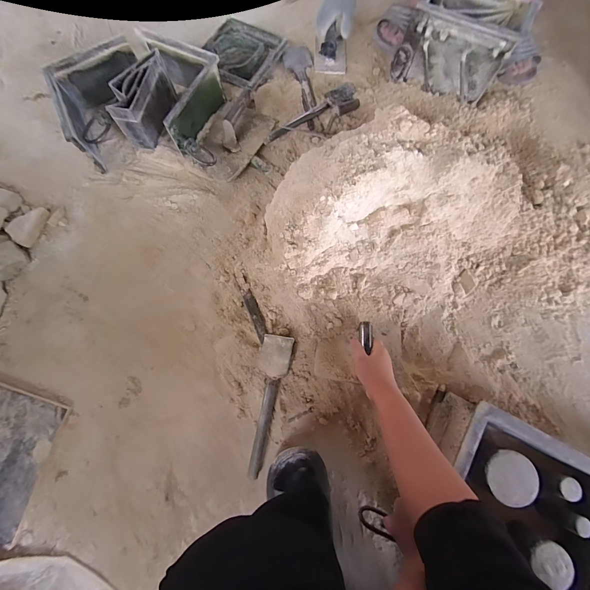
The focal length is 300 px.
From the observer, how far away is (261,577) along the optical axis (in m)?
0.290

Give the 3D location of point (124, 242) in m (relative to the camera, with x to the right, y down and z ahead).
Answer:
(-0.395, -0.121, 0.683)

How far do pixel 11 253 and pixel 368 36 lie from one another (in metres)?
1.045

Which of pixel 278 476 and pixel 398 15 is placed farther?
pixel 398 15

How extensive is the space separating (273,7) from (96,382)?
43.94 inches

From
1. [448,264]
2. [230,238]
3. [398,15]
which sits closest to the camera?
[448,264]

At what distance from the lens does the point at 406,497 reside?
37.4 cm

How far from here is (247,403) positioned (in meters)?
0.587

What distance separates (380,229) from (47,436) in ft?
2.485

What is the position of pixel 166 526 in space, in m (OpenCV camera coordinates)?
(-0.233, 0.419, 0.535)

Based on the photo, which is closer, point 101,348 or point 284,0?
point 101,348

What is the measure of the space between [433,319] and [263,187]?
0.492m

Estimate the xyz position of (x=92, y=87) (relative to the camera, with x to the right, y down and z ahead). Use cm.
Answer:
(-51.2, -52.6, 74.8)

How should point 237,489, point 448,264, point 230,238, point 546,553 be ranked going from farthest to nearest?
point 230,238
point 448,264
point 237,489
point 546,553

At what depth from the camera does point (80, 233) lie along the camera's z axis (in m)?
0.703

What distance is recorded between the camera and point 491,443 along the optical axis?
525 mm

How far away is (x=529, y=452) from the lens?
0.491 meters

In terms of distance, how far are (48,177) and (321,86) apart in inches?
28.87

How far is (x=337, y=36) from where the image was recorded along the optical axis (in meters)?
0.766

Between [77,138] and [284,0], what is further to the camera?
[284,0]

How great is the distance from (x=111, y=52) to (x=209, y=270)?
58.2 cm

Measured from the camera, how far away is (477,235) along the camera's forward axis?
24.01 inches

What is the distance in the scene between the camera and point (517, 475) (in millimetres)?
433
